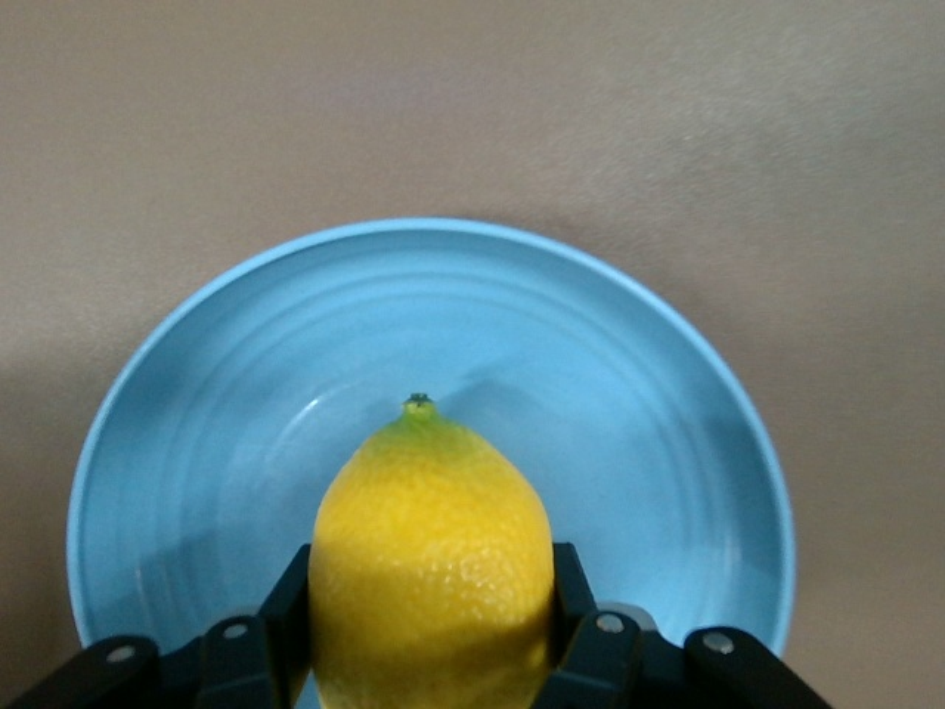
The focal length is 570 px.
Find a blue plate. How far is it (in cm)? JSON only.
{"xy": [442, 309], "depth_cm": 15.7}
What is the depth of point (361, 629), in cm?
11.1
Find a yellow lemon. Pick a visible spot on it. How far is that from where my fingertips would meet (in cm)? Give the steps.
Where the fingertips would meet: pixel (438, 565), depth ≈ 16.4 cm
Yellow lemon: pixel (427, 547), depth ≈ 11.2 cm
Forward = object depth − fingertip depth = 11.2 − 16.4 = -5.2 cm
Right of the fingertips ≈ 0.1 cm
Down from the fingertips ≈ -2.2 cm
Total distance = √(forward² + right² + down²) = √((-5.2)² + 0.1² + (-2.2)²) = 5.6 cm
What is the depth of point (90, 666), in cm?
10.0
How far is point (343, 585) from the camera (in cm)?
11.5
